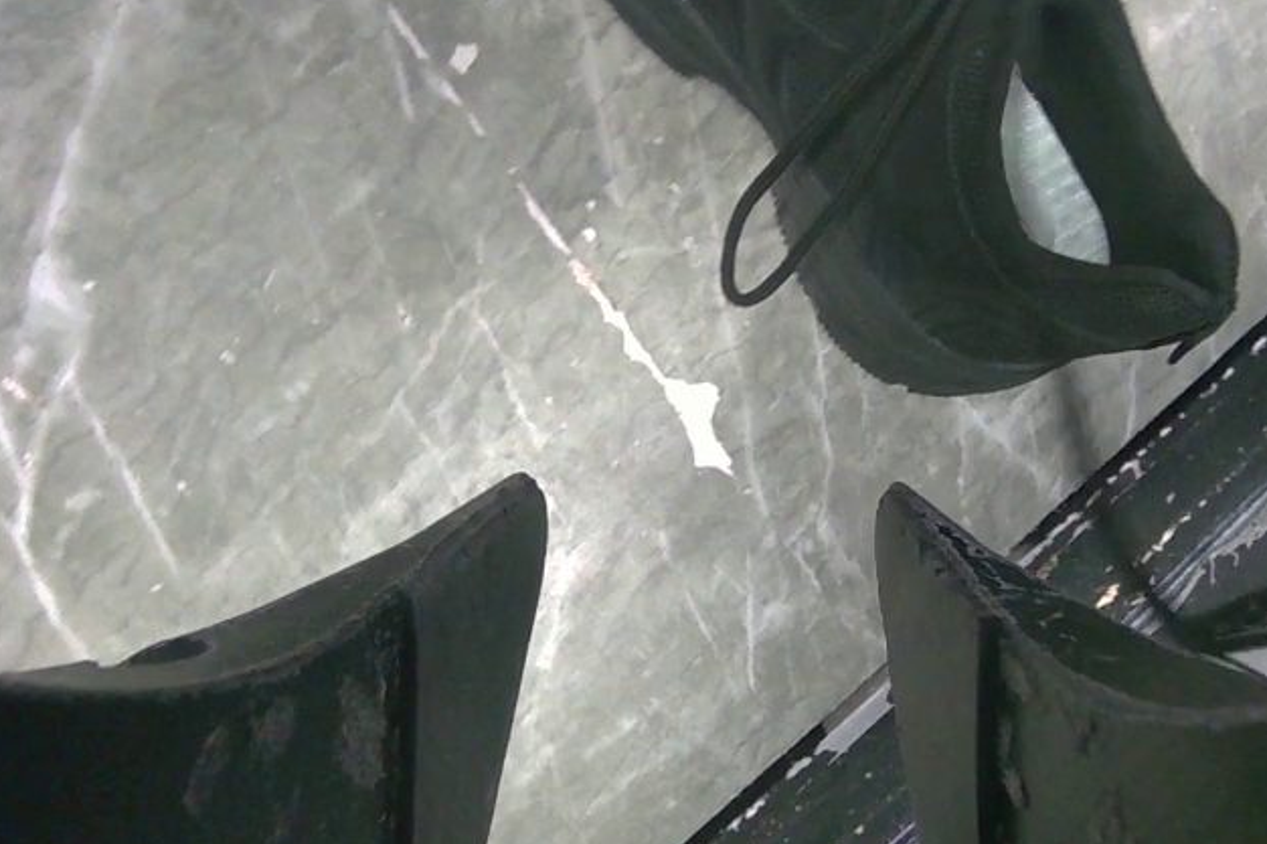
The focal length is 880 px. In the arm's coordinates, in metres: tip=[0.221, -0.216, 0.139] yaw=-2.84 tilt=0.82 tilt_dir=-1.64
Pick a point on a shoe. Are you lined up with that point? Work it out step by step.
Shoe: pixel (942, 140)
Where the gripper would land if lowered vertically: (572, 386)
Error right in the image ~ 0.071 m
Error up in the image ~ 0.067 m
Image right, in the arm's axes = (cos(yaw), sin(yaw)) = (cos(-2.84), sin(-2.84)) = (-0.955, -0.297)
Image up, in the arm's axes = (-sin(yaw), cos(yaw)) = (0.297, -0.955)
Move = error right * image right + error up * image up = 0.071 * (-0.955, -0.297) + 0.067 * (0.297, -0.955) = (-0.048, -0.085) m
Target = tip + move = (0.221, -0.216) + (-0.048, -0.085) = (0.173, -0.301) m
Distance to move = sqrt((-0.048)**2 + (-0.085)**2) = 0.098 m
Lined up (within 0.02 m)? 0.098 >= 0.02, so no
